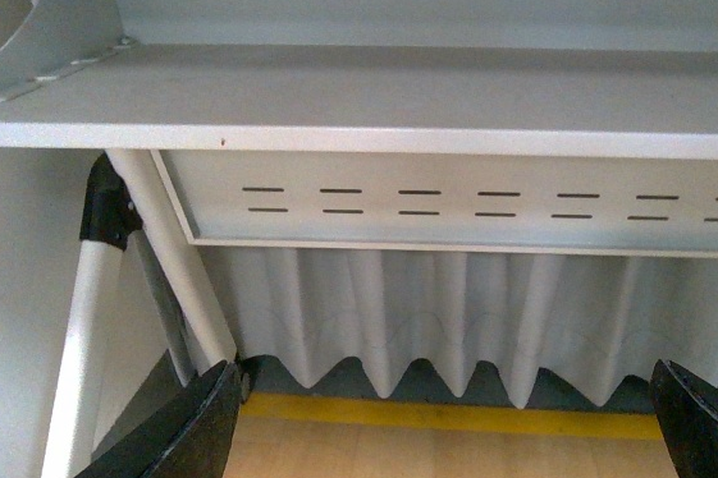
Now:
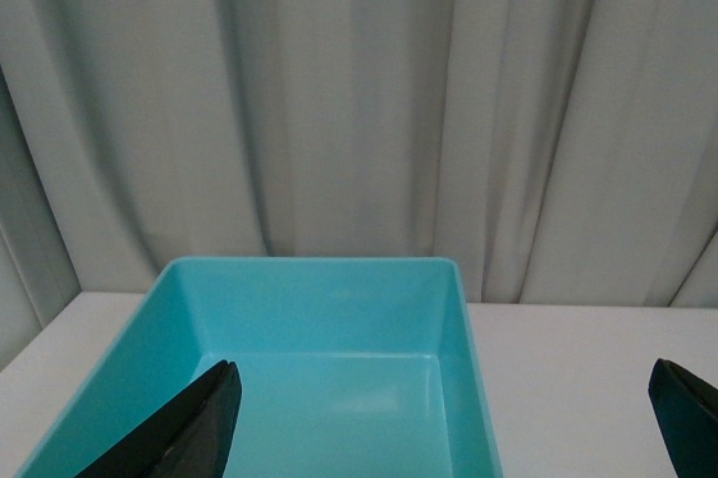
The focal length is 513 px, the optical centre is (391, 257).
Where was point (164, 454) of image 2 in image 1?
on the gripper
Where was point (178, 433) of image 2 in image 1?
on the gripper
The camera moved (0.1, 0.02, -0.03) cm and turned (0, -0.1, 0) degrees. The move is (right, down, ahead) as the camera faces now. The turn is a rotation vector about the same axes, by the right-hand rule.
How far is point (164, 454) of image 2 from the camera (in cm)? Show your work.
Match in image 1: it moves with the camera, so can't triangulate
Depth ~ 7.2 cm
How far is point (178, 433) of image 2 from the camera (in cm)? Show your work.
Match in image 1: it moves with the camera, so can't triangulate
Depth ~ 7.6 cm
